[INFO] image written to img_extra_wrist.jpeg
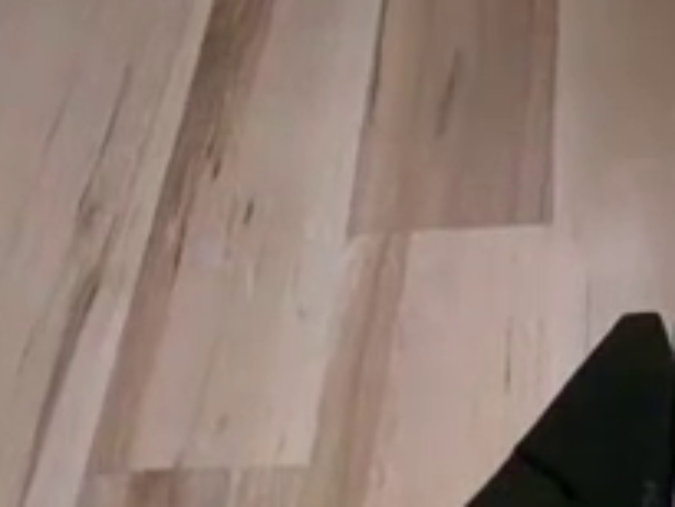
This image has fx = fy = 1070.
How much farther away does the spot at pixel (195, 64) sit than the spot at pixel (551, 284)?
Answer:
61 mm more distance.
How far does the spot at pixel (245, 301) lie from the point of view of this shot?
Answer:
The camera is 228 mm from the spot at pixel (245, 301).
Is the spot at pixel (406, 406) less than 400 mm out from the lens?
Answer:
Yes
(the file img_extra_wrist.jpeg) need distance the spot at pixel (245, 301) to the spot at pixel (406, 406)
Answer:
Roughly 44 mm in a straight line.
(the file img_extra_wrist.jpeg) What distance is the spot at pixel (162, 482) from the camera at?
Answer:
About 212 mm from the camera.
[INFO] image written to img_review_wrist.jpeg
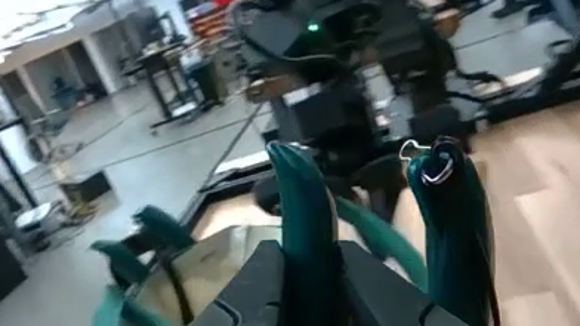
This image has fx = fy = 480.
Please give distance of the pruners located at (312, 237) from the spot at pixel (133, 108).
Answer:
Just about 5753 mm.
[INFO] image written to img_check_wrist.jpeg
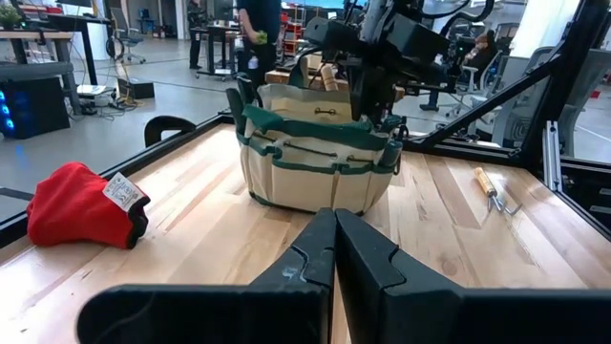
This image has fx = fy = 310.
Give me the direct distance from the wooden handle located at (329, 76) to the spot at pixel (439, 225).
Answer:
Around 259 mm.
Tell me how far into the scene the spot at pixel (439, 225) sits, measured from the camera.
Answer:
About 442 mm.
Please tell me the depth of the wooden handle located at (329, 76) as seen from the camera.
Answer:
About 401 mm from the camera.
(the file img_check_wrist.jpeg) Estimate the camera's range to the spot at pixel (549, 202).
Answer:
That's 552 mm.
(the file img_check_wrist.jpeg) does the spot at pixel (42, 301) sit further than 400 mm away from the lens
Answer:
No
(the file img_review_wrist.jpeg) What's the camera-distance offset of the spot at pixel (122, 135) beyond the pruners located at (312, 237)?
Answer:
The spot at pixel (122, 135) sits 5269 mm further back.
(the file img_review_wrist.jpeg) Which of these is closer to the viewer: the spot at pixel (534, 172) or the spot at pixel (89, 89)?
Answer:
The spot at pixel (534, 172) is closer to the camera.
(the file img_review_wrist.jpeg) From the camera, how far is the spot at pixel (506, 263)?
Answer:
404 mm, roughly.
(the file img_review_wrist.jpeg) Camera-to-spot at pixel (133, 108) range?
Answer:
5516 mm.
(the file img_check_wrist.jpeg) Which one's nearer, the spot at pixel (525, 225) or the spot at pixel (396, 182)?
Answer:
The spot at pixel (525, 225), it seems.
